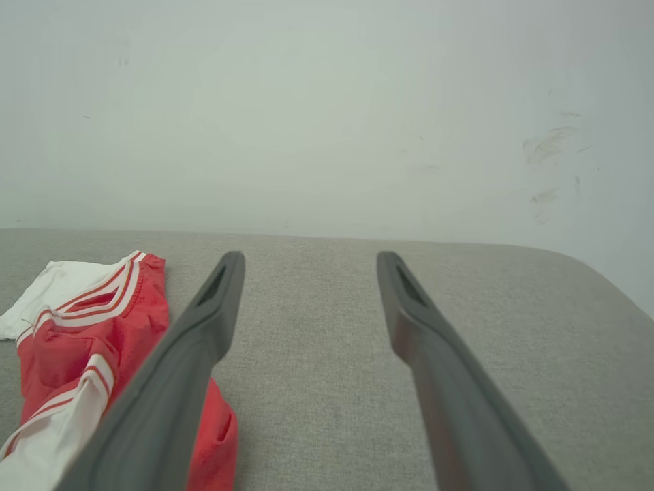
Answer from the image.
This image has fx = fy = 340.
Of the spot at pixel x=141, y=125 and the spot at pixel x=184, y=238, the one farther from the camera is the spot at pixel x=141, y=125.
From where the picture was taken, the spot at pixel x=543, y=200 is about 62.7 cm away.
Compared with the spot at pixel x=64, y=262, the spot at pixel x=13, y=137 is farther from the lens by 21.0 cm.
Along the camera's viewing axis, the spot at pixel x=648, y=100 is 54.2 cm out.
